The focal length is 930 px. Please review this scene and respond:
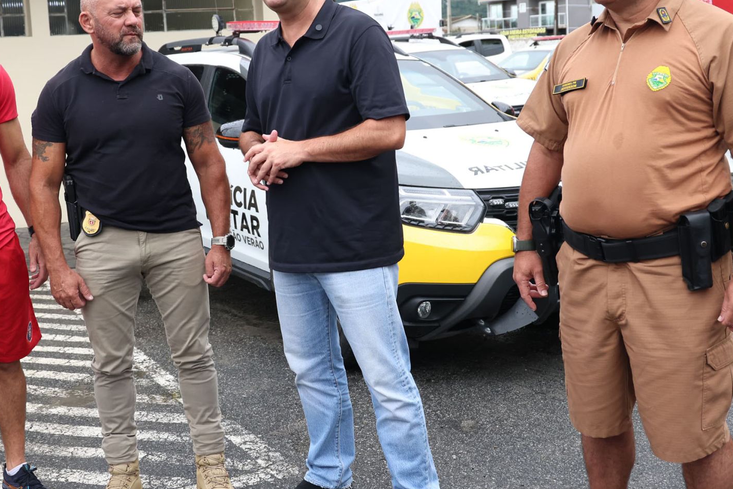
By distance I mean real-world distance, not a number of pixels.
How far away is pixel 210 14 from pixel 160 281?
27.0 ft

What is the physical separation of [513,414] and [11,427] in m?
2.23

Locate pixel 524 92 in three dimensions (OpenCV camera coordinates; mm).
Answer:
(1928, -1866, 11501)

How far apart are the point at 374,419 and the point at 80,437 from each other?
1.36m

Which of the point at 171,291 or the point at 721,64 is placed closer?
the point at 721,64

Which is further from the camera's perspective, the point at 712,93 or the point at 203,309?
the point at 203,309

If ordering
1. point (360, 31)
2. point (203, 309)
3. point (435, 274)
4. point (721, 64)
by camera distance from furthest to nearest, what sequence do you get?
point (435, 274), point (203, 309), point (360, 31), point (721, 64)

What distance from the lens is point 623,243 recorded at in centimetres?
269

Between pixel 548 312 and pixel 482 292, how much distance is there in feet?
1.08

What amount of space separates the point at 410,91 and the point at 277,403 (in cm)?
227

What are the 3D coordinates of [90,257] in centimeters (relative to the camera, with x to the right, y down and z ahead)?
(-103, 5, 342)

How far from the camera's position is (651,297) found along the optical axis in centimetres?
267

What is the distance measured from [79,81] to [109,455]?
1421mm

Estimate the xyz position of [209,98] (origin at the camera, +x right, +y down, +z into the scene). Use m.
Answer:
(-1.06, -0.98, 6.20)

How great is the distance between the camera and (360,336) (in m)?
3.11

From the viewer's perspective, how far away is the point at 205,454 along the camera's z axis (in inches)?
142

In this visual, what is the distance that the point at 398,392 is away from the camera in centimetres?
313

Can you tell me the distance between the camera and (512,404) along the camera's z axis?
14.9 ft

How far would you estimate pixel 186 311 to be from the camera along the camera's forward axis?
356 centimetres

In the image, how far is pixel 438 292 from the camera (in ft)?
14.6

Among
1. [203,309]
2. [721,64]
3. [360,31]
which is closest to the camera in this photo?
[721,64]

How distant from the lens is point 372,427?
14.1 ft

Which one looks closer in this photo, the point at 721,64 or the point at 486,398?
the point at 721,64
